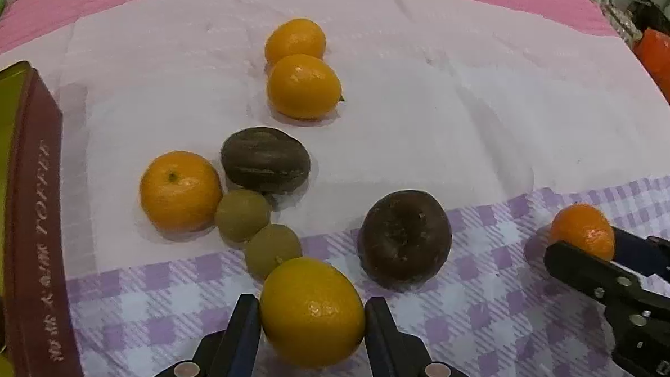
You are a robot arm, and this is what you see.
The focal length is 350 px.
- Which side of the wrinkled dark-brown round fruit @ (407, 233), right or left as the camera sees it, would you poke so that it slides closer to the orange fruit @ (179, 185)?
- right
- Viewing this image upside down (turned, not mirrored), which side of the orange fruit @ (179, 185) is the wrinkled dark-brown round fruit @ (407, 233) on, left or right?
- left
